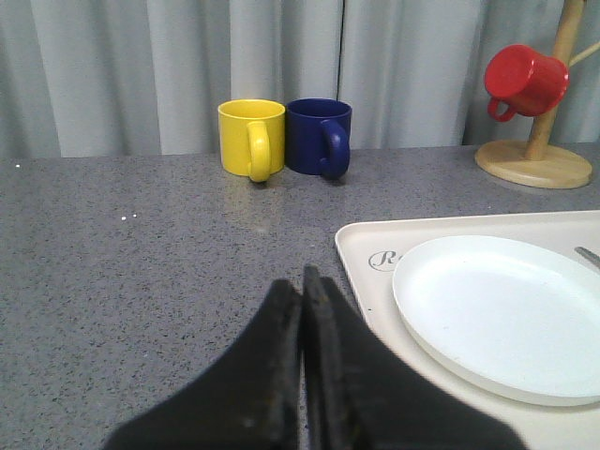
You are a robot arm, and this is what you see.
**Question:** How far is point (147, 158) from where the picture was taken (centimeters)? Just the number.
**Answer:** 65.9

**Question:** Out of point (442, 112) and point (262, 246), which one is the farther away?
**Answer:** point (442, 112)

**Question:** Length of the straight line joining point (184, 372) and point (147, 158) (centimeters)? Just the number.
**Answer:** 40.9

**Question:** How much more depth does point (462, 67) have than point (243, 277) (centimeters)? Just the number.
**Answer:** 24.0

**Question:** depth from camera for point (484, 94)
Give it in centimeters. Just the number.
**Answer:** 70.5

